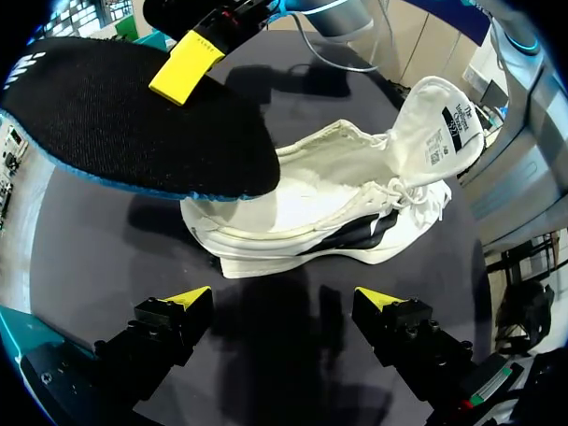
<question>What's the distance from my viewpoint to the spot at 320,226, in centimeters?</question>
<answer>11.8 centimetres</answer>
<question>Which one is less deep in the scene, the spot at 381,124 or the spot at 418,321?</question>
<answer>The spot at 418,321</answer>
<question>Quick one: how much further out is the spot at 240,365 than the spot at 159,90, in centimeters?</question>
<answer>8.8 centimetres</answer>
